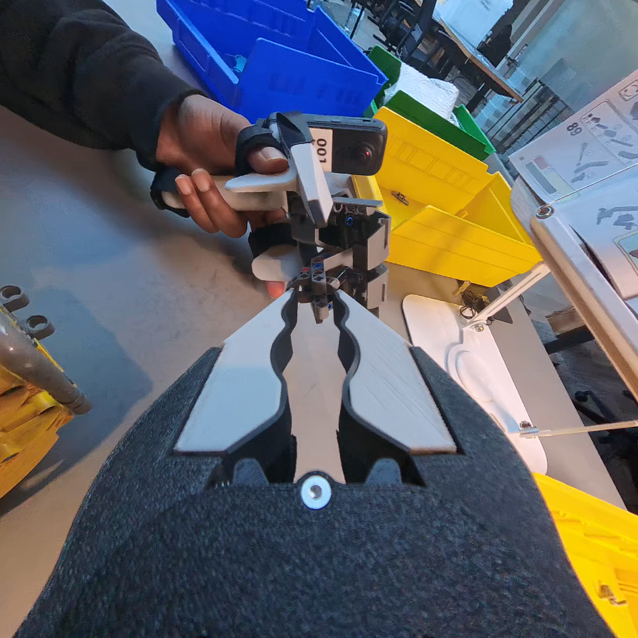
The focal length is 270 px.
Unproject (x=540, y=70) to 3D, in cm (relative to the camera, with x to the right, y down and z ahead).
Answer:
(343.9, -385.1, 415.0)

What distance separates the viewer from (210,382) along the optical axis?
0.263 feet

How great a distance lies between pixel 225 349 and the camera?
9.3cm

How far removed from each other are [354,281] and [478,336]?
306 mm

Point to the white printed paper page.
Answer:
(586, 148)

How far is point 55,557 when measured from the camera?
132 mm

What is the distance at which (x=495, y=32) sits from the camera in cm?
426.8

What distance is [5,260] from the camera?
7.24 inches

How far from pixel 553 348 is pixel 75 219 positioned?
2.281 metres

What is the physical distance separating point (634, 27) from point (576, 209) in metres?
5.799

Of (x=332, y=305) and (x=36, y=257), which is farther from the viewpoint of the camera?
(x=36, y=257)

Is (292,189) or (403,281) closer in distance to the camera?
(292,189)

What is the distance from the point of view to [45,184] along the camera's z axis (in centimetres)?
22.1

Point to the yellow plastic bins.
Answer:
(445, 207)

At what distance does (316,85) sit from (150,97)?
29.2cm

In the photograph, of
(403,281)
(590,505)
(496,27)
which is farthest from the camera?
(496,27)

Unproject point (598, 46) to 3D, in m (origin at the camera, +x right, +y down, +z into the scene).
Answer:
(3.667, -3.580, 3.515)

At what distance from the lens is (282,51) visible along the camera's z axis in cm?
32.3

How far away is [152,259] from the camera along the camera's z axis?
23.1cm
